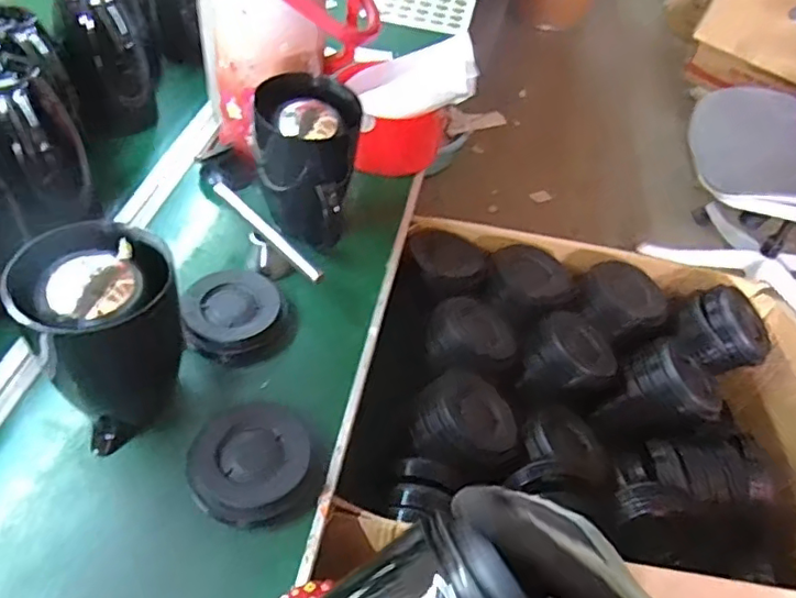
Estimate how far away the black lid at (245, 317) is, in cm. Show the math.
Endpoints: (180, 318), (297, 318)
Actual span ≈ 13.5 cm
Span in the image = 297 − 180 = 117 px
Focal length ≈ 630 px
Distance from the camera = focal length × actual span / span in the image = 630 × 13.5 / 117 = 72.7 cm
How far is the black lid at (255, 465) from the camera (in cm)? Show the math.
Endpoints: (185, 465), (325, 465)
Actual span ≈ 13.5 cm
Span in the image = 325 − 185 = 140 px
Distance from the camera = focal length × actual span / span in the image = 630 × 13.5 / 140 = 60.8 cm
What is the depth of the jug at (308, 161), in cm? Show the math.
Endpoints: (322, 75), (298, 240)
Actual span ≈ 20.9 cm
Span in the image = √((322 − 298)² + (240 − 75)²) = 167 px
Distance from the camera = focal length × actual span / span in the image = 630 × 20.9 / 167 = 78.8 cm
